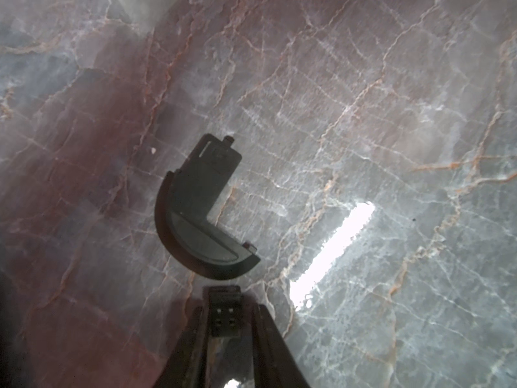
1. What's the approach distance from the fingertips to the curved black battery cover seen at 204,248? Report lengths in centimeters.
1.0 cm
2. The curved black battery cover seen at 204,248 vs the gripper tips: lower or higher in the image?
higher
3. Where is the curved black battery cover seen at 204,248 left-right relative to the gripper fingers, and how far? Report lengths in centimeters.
1.1 cm to the left
